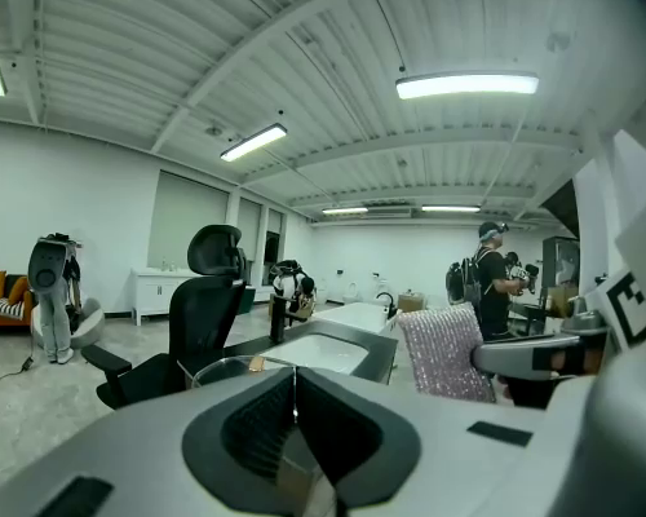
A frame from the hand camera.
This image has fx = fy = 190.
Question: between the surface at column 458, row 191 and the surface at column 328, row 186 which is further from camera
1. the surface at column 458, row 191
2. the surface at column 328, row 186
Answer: 2. the surface at column 328, row 186

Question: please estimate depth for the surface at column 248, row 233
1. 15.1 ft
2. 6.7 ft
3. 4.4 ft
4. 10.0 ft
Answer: 1. 15.1 ft

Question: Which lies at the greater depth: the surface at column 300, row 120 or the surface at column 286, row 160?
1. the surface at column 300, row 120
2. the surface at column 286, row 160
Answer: 2. the surface at column 286, row 160

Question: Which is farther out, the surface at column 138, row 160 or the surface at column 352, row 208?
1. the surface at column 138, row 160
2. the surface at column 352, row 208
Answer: 2. the surface at column 352, row 208

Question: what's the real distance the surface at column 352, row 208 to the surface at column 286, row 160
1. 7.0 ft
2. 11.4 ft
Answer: 1. 7.0 ft

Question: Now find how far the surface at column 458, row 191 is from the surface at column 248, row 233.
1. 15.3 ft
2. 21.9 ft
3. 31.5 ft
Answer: 1. 15.3 ft

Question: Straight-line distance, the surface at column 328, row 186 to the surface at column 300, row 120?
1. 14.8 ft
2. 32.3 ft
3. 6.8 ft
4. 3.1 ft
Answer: 3. 6.8 ft

